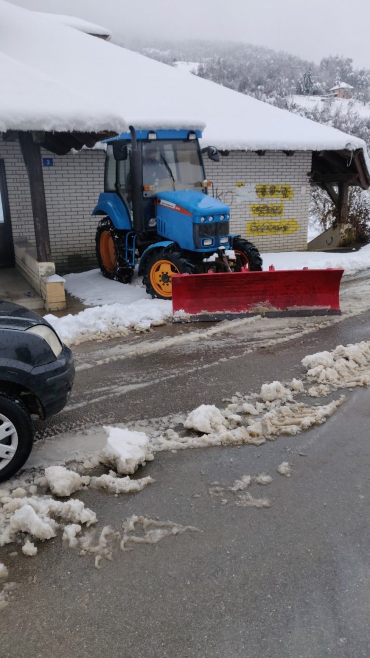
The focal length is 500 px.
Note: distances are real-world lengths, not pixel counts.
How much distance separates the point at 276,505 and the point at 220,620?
956 mm

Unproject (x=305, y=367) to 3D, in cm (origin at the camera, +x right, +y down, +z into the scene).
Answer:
(131, 42, 543)

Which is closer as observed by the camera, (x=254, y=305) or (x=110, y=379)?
(x=110, y=379)

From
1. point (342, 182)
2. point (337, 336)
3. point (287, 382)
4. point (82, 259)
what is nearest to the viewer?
point (287, 382)

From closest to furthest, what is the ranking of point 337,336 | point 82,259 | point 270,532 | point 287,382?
1. point 270,532
2. point 287,382
3. point 337,336
4. point 82,259

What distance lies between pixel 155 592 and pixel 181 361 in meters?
3.42

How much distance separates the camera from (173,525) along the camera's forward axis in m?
3.02

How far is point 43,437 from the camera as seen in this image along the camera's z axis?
4031mm

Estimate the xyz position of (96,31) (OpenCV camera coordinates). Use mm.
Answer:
(-3316, -11107, 18641)

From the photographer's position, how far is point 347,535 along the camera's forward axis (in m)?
2.90

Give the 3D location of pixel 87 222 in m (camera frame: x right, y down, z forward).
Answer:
(-2.26, -2.47, 11.64)

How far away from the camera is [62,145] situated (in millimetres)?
10469

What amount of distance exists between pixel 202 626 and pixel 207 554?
48 centimetres

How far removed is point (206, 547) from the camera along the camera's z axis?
283 cm

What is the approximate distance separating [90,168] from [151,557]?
10.2 metres

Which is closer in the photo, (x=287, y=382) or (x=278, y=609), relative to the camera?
(x=278, y=609)

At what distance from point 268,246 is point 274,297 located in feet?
23.1

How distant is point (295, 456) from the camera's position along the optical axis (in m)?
3.71

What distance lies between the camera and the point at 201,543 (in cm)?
286

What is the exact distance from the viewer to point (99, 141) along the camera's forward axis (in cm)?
921

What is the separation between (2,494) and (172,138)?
22.6ft

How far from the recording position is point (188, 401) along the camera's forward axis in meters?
4.68

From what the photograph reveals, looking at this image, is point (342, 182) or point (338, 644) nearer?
point (338, 644)
